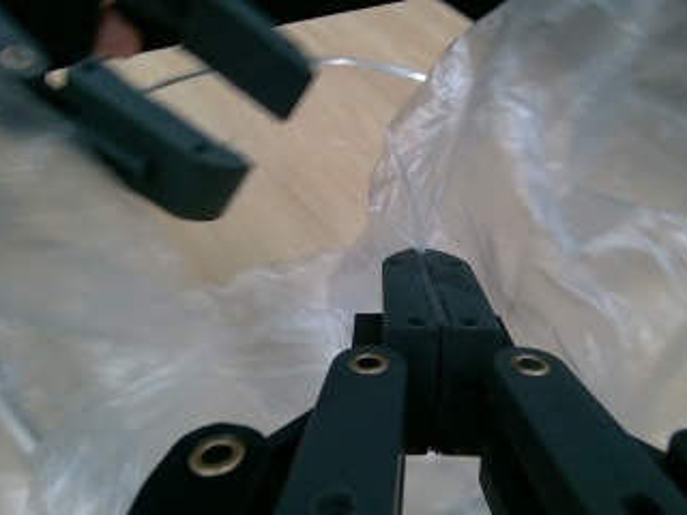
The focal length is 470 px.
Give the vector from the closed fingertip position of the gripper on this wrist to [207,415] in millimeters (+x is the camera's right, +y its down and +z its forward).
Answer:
(-90, 77, 143)

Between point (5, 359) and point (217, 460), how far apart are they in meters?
0.261

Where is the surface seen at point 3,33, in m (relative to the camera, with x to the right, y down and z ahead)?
(-0.071, -0.047, 0.103)

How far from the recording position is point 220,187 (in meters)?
0.113

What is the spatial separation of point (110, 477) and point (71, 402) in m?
0.047

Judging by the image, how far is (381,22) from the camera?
0.544 meters

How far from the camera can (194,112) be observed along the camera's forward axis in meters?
0.412

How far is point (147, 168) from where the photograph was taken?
97 millimetres

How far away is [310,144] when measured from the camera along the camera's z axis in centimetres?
39.4

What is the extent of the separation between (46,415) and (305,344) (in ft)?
0.443

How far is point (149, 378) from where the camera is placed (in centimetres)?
26.1

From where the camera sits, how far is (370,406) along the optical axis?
63 mm

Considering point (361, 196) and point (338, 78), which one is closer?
point (361, 196)

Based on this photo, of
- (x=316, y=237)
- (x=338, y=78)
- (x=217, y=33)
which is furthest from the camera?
(x=338, y=78)

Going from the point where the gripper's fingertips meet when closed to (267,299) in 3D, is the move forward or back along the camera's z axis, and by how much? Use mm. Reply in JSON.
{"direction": "forward", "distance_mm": 186}

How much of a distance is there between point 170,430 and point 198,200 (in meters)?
0.176

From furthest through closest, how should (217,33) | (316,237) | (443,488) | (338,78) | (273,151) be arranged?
(338,78) → (273,151) → (316,237) → (443,488) → (217,33)

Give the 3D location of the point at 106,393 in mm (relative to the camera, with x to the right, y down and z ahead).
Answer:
(-123, 71, 254)

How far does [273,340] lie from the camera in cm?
27.9

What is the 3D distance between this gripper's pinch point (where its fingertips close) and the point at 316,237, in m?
0.226

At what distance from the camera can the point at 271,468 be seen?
6.1 cm

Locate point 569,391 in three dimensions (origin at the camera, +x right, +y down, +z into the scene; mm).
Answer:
(32, 19, 64)

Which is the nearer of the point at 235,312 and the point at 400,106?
the point at 235,312

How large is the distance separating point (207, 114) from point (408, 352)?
38.1 centimetres

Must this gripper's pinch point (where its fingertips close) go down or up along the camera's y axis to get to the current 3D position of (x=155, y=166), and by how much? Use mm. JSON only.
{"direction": "up", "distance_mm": 24}

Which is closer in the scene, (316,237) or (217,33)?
(217,33)

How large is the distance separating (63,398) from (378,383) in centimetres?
24.3
